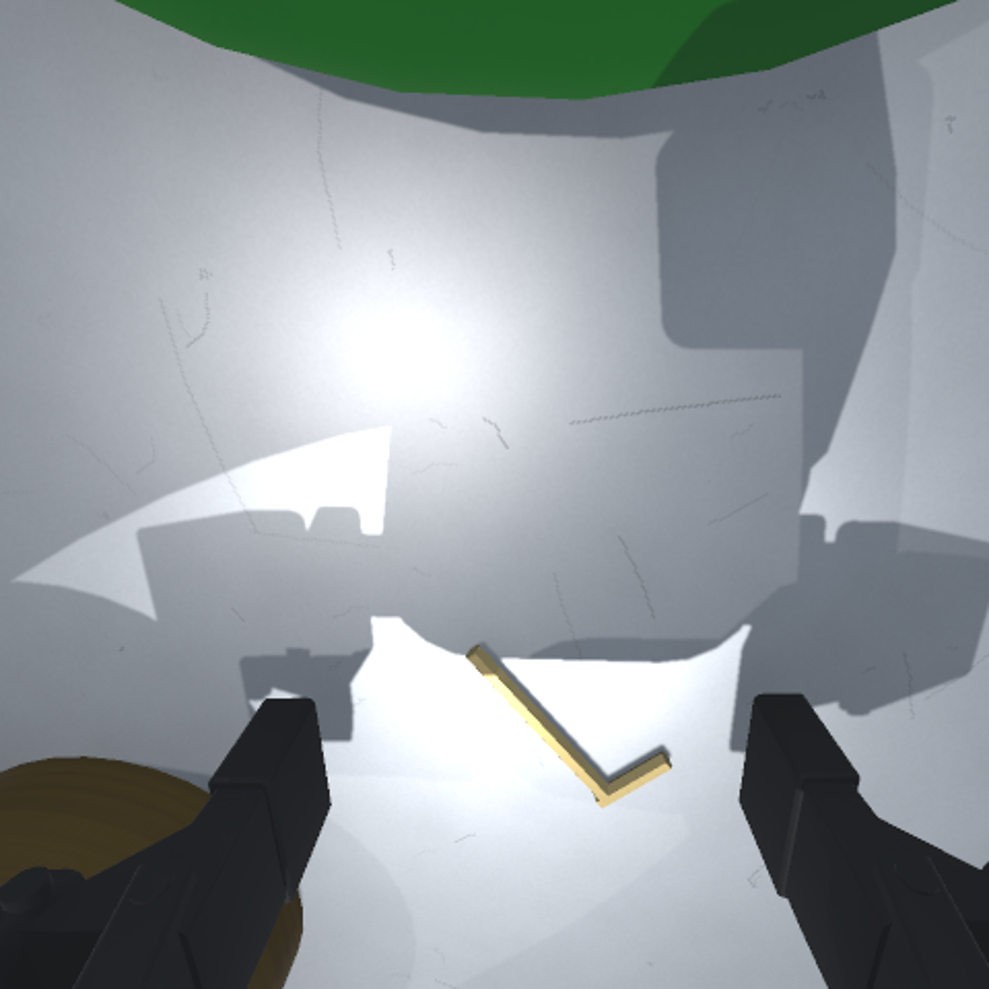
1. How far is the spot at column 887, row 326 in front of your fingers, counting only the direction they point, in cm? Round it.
about 1 centimeter
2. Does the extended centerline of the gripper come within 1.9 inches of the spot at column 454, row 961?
no
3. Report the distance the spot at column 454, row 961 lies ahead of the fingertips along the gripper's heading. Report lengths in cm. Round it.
about 1 centimeter
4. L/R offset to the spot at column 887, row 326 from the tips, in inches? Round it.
right 2 inches
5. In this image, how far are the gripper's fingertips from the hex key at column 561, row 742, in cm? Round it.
about 1 centimeter
